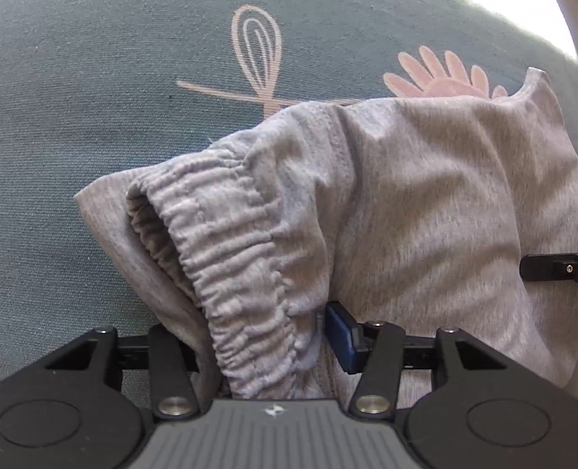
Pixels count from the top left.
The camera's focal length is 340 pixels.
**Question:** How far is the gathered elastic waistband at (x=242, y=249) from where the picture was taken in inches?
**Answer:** approximately 3.8 inches

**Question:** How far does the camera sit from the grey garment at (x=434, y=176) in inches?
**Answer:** approximately 5.0 inches

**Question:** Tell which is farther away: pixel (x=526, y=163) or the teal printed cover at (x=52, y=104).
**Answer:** pixel (x=526, y=163)

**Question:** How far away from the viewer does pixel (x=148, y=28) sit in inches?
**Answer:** approximately 5.5 inches

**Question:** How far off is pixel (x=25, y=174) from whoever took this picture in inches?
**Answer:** approximately 4.9 inches

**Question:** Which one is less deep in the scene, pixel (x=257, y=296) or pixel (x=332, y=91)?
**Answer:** pixel (x=257, y=296)

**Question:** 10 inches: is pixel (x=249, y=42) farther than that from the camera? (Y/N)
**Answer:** N

